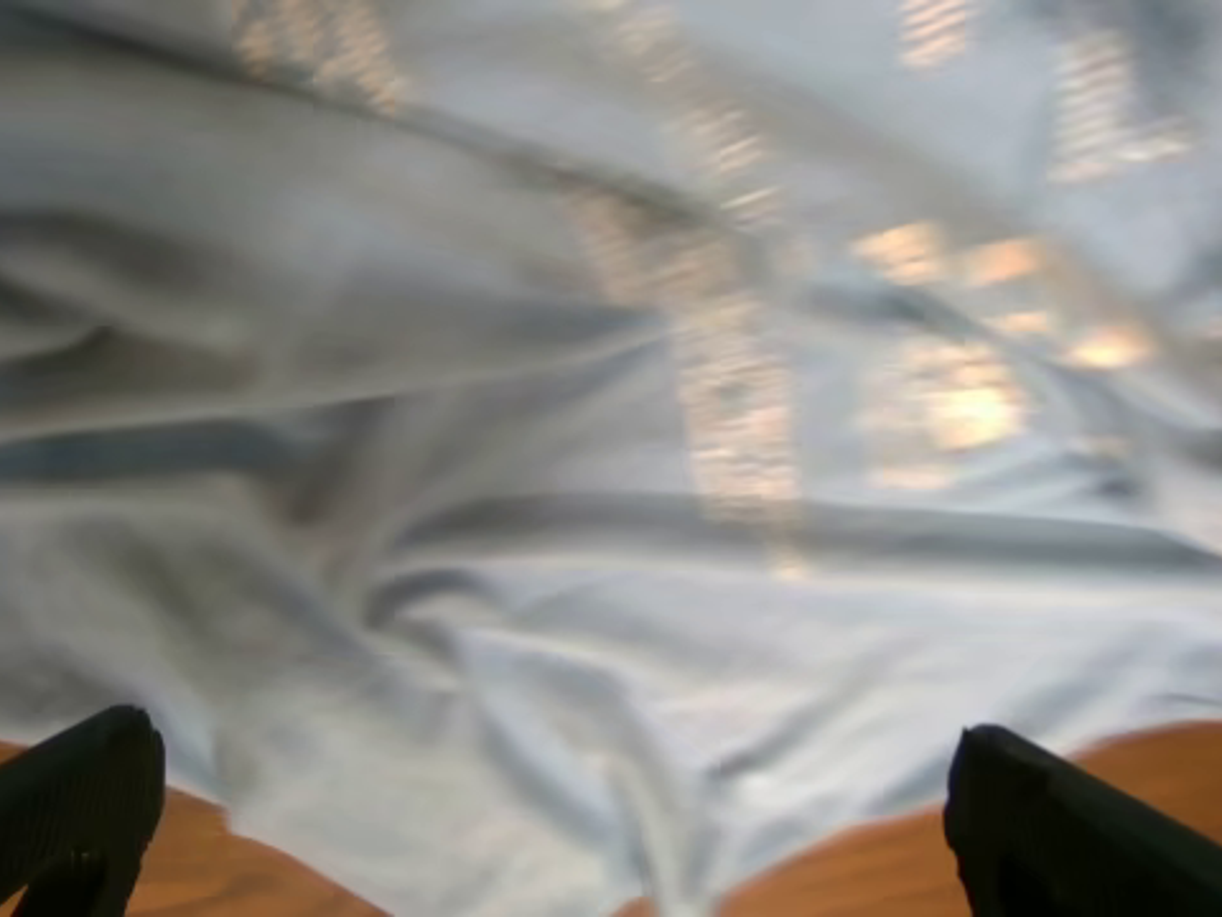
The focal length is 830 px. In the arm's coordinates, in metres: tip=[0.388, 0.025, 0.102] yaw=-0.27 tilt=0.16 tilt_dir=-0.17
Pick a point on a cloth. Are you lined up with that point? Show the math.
Cloth: pixel (599, 406)
Going straight down, the gripper lands at: (482, 409)
Error right in the image ≈ 0.027 m
Error up in the image ≈ -0.001 m
Image right, in the arm's axes = (cos(yaw), sin(yaw)) = (cos(-0.27), sin(-0.27)) = (0.964, -0.267)
Image up, in the arm's axes = (-sin(yaw), cos(yaw)) = (0.267, 0.964)
Move = error right × image right + error up × image up = 0.027 × (0.964, -0.267) + (-0.001) × (0.267, 0.964) = (0.026, -0.008) m
New position = tip + move = (0.388, 0.025) + (0.026, -0.008) = (0.414, 0.017) m
Distance to move = √(0.026² + (-0.008)²) = 0.027 m
Lined up (within 0.02 m)? 0.027 ≥ 0.02, so no
